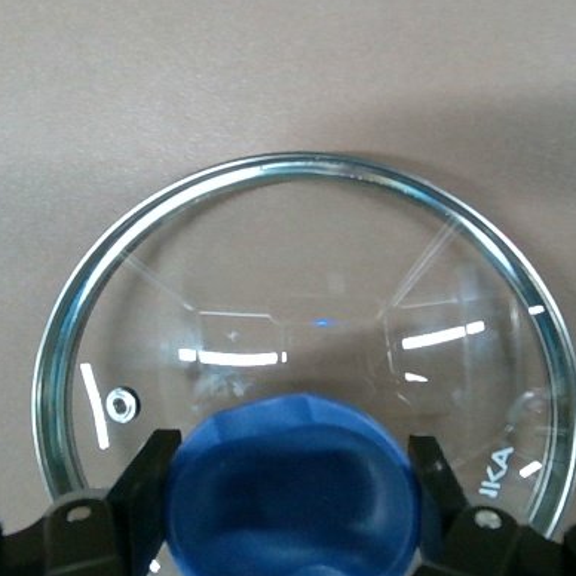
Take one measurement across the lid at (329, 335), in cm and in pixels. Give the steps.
True size ≈ 16.2 cm
Endpoints: (51, 315), (573, 354)
Apparent size = √((573 − 51)² + (354 − 315)²) = 523 px
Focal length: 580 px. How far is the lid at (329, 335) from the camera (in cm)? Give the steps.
Distance from the camera = focal length × true size / apparent size = 580 × 16.2 / 523 = 18.0 cm
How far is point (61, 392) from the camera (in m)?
0.181
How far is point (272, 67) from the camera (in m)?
0.186
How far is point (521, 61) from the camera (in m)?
0.180
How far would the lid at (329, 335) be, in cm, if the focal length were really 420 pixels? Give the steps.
Distance from the camera = focal length × true size / apparent size = 420 × 16.2 / 523 = 13.0 cm
